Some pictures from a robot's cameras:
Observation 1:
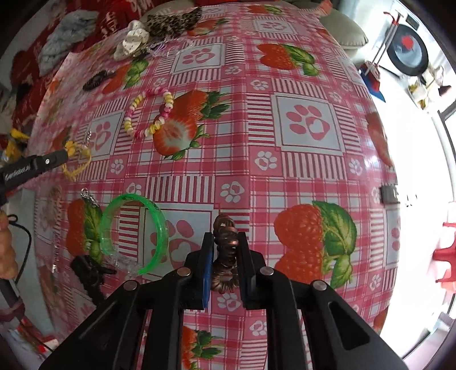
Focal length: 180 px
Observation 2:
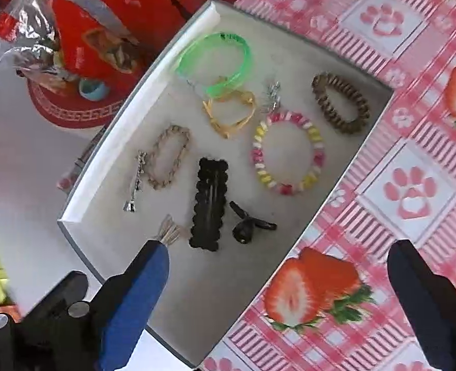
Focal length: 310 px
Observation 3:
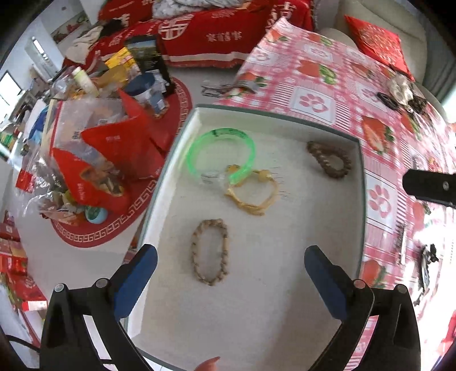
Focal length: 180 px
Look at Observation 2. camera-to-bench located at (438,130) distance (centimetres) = 22.9
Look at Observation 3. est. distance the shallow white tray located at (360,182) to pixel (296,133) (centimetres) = 9.6
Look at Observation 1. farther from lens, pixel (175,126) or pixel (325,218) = pixel (175,126)
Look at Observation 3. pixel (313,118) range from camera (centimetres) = 21.9
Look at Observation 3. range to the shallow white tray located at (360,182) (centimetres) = 15.7
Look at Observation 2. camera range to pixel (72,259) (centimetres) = 105.0
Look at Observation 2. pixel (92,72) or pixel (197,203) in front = pixel (197,203)
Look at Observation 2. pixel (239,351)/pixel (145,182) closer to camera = pixel (239,351)
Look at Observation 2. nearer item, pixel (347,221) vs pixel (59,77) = pixel (347,221)
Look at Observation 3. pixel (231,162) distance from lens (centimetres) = 19.7
